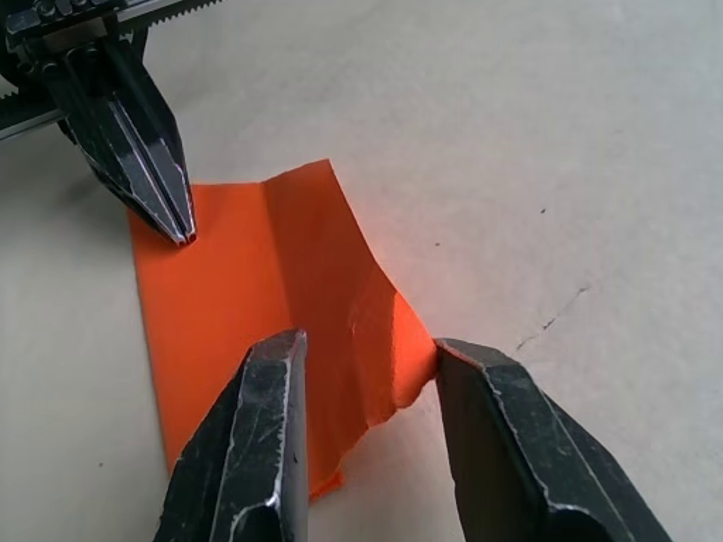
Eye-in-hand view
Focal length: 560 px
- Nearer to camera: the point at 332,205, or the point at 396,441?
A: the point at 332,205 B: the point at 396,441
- B
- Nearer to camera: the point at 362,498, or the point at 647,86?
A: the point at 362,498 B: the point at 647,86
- A
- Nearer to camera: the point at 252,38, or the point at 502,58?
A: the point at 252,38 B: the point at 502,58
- B
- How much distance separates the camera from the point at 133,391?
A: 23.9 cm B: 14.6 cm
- B
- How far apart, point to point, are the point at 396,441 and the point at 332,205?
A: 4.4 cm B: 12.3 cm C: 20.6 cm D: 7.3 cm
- D
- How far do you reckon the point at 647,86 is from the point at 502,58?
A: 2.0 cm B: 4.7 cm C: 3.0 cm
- B
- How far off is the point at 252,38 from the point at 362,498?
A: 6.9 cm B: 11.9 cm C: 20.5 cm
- C
